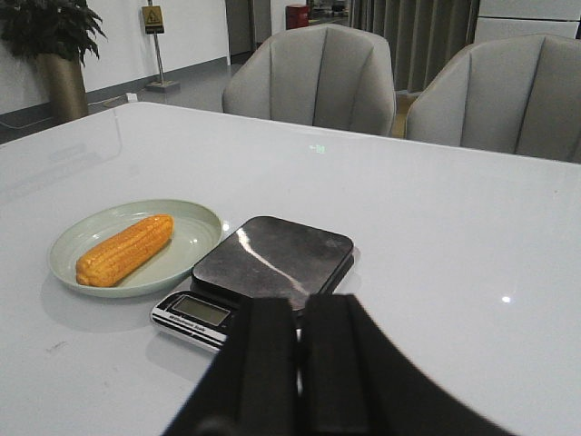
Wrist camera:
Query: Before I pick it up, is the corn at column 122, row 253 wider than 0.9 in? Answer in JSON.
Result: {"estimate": true}
